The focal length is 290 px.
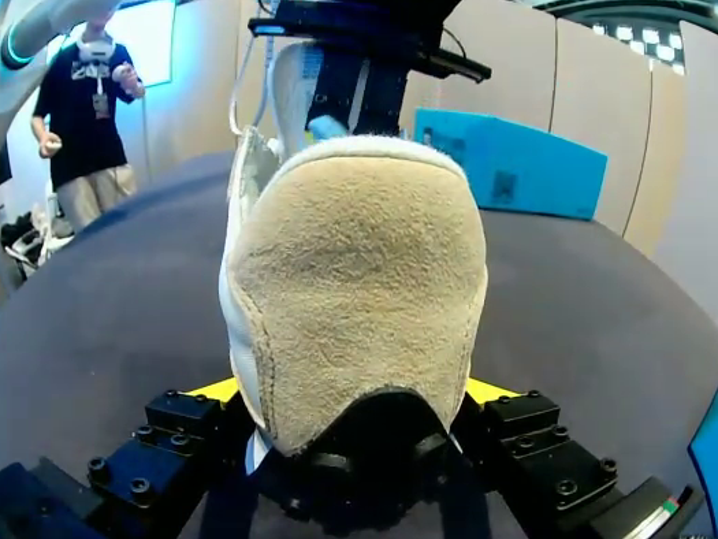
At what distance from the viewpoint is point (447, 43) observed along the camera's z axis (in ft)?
4.414

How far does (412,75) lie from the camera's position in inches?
57.18

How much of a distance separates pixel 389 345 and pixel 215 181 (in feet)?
1.765

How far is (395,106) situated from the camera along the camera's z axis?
134mm

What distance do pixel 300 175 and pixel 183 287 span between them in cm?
19.6

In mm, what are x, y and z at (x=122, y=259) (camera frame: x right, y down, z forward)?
(-255, -12, 234)

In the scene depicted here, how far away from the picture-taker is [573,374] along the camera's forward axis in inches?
5.62

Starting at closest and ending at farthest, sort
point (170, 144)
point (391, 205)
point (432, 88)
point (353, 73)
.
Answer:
point (391, 205)
point (353, 73)
point (432, 88)
point (170, 144)

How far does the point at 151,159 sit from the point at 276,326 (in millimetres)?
2345

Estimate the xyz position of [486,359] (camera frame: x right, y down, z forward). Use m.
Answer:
(0.078, 0.054, 0.158)

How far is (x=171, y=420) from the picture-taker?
0.197 feet

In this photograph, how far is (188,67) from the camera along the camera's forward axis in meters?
1.331

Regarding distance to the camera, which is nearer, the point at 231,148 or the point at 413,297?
the point at 413,297

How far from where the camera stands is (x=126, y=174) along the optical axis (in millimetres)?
928

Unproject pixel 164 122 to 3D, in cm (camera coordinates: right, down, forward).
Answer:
(-137.4, -105.5, 150.8)

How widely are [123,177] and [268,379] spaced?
4.561 feet

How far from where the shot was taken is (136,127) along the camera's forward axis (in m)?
1.369

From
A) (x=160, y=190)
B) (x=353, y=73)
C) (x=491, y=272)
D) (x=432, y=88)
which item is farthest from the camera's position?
(x=432, y=88)

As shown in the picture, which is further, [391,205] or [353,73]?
[353,73]

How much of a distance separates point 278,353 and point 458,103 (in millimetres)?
1964

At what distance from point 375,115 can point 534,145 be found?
0.357m

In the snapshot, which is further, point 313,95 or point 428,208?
point 313,95

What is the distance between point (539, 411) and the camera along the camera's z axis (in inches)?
2.55
